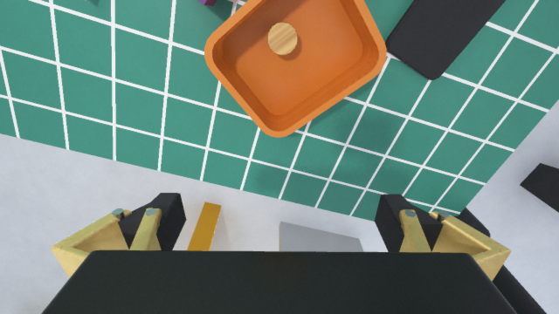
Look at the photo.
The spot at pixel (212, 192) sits 55.7 in from the camera.
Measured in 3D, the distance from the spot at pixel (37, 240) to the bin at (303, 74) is 82.9 in.
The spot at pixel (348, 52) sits 10.5 in from the camera.
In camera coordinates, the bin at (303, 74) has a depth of 10.9 in.
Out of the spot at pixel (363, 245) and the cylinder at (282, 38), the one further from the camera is the spot at pixel (363, 245).
